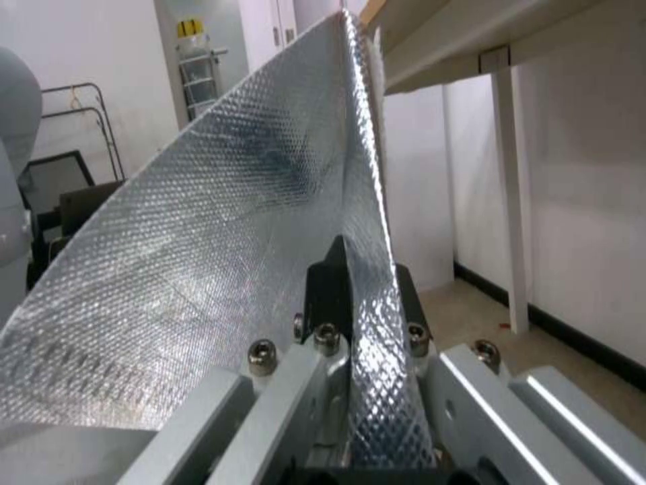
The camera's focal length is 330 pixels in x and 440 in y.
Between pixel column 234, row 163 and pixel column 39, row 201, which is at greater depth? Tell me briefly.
The more distant is pixel column 39, row 201.
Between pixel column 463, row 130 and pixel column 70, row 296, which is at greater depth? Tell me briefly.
The more distant is pixel column 463, row 130.
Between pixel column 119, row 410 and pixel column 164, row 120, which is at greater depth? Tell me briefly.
The more distant is pixel column 164, row 120.
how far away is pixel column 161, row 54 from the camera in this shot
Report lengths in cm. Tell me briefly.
Roughly 292 centimetres from the viewpoint.
